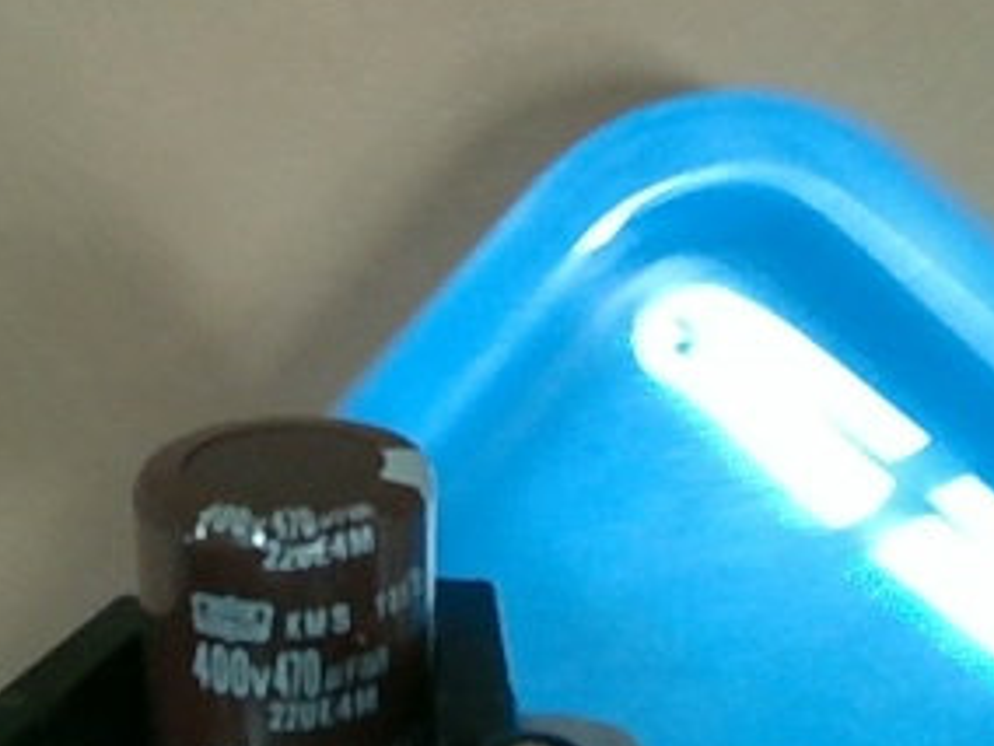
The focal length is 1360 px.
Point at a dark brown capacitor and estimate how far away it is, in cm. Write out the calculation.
Position in the image: (281, 527)
Opposite edges: (148, 693), (432, 693)
Span in pixels = 432 - 148 = 284 px
True span ≈ 2.7 cm
Depth = focal length * true span / span in pixels = 1360 * 2.7 / 284 = 12.9 cm
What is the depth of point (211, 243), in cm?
22.1
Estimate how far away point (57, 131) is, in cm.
22.1
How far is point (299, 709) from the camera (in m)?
0.122
